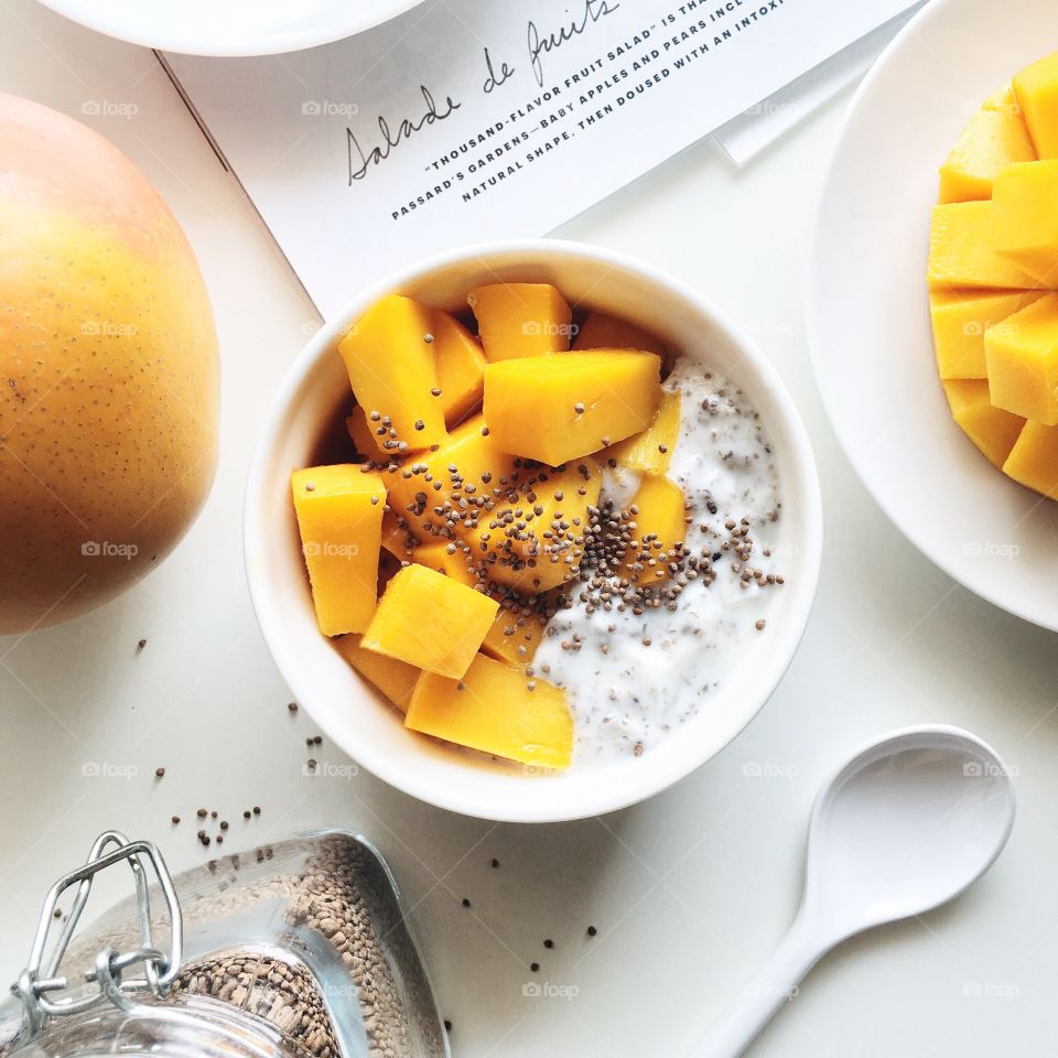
wondering how long the mango chunk at (497,509) is
Options: 2.9 inches | 0.9 inches | 1.6 inches | 5.1 inches

1.6 inches

wondering how long the sliced mango cube at (571,402) is
Options: 1.5 inches | 0.8 inches

1.5 inches

wondering how long the spoon bowl at (906,829) is
Options: 2.3 inches | 0.8 inches | 1.4 inches | 0.5 inches

2.3 inches

Depth to the sliced mango cube at (571,402), please.
Options: 26.6 inches | 51.1 inches | 13.8 inches

13.8 inches

